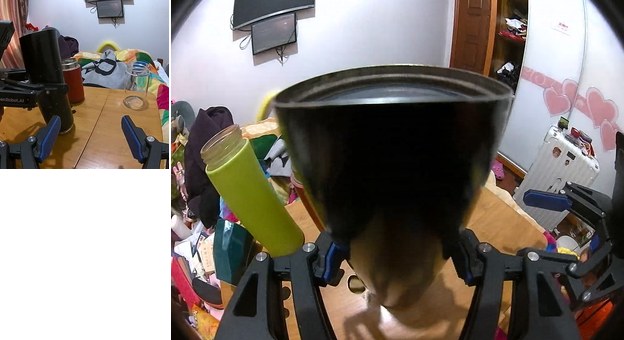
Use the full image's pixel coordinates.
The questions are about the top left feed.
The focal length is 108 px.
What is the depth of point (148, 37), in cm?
135.3
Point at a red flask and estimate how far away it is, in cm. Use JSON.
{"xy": [73, 79], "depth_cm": 28.8}
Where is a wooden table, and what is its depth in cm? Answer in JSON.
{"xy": [109, 149], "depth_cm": 18.3}
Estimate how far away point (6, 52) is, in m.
1.362
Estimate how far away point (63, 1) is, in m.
1.386
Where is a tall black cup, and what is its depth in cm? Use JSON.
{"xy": [47, 81], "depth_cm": 15.3}
